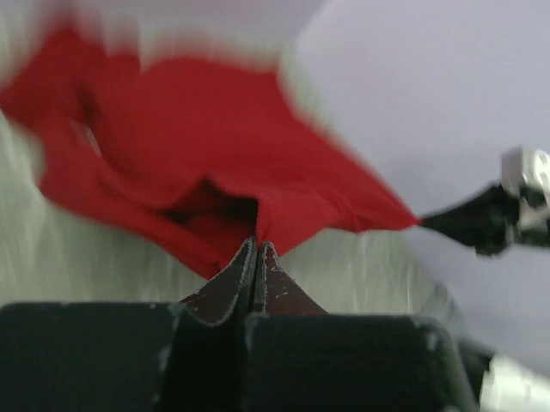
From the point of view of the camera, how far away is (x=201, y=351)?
0.047m

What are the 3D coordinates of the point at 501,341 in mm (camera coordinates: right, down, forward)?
(505, 295, 737)

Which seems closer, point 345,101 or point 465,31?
point 465,31

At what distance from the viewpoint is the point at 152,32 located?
0.588 metres

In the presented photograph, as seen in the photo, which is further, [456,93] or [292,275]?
[456,93]

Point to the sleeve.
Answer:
[259,224]

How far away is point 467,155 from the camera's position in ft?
2.198

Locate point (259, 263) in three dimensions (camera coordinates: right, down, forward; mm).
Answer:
(-5, 19, 115)

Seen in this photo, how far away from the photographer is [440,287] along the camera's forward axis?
0.795 m

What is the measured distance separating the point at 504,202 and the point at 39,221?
525mm

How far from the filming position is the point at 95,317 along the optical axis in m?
0.033

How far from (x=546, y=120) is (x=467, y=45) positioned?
19.4 cm

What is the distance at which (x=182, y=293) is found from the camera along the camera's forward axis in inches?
17.08

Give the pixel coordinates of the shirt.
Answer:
(198, 145)

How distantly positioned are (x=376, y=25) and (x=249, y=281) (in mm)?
779

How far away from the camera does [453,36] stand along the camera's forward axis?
2.069 feet

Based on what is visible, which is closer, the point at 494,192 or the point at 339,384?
the point at 339,384

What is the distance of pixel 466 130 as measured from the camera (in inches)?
25.98

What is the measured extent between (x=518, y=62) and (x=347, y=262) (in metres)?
0.462
